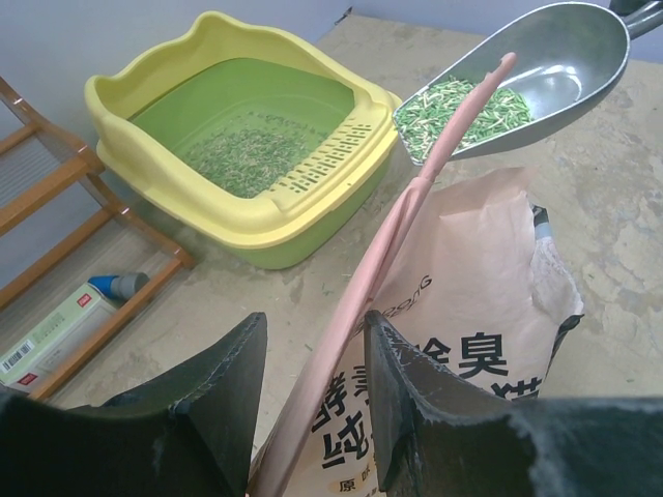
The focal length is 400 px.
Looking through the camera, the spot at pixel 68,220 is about 55 cm away.
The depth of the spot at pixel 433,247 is 17 cm.
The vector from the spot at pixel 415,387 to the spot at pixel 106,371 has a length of 44 cm.
